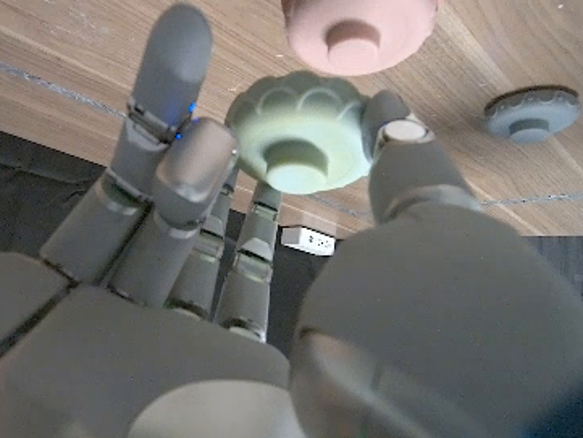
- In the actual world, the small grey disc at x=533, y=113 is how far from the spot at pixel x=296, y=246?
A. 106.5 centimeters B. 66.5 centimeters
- B.
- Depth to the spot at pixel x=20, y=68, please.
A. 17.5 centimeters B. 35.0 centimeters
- B.
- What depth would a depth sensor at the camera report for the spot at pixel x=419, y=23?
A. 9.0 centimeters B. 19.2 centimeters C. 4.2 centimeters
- B.
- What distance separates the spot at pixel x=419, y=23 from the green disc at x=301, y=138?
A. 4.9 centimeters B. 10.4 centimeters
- B.
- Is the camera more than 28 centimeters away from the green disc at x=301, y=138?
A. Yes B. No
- B.
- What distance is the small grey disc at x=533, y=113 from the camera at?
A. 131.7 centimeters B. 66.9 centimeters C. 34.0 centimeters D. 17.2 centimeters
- C.
